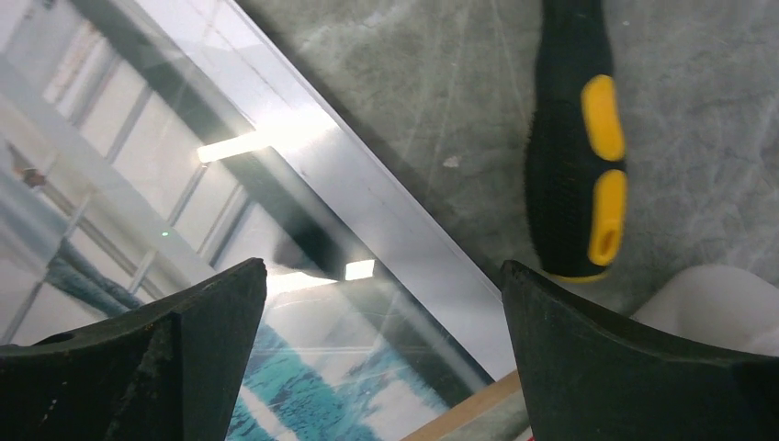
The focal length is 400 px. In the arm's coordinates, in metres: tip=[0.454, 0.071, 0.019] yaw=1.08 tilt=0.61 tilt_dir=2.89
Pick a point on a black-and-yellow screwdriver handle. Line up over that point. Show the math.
Black-and-yellow screwdriver handle: pixel (574, 161)
Where the gripper would land: (385, 260)
Gap right in the image: about 0.060 m
Gap up in the image: about 0.043 m
Image right, in the arm's axes = (cos(yaw), sin(yaw)) = (cos(1.08), sin(1.08)) = (0.471, 0.882)
Image up, in the arm's axes = (-sin(yaw), cos(yaw)) = (-0.882, 0.471)
Move = gap right * image right + gap up * image up = 0.060 * (0.471, 0.882) + 0.043 * (-0.882, 0.471) = (-0.010, 0.073) m
Target = tip + move = (0.454, 0.071) + (-0.010, 0.073) = (0.444, 0.144) m
Length of the move = sqrt((-0.010)^2 + 0.073^2) = 0.074 m
Lined up already (within 0.02 m)? 0.074 >= 0.02, so no
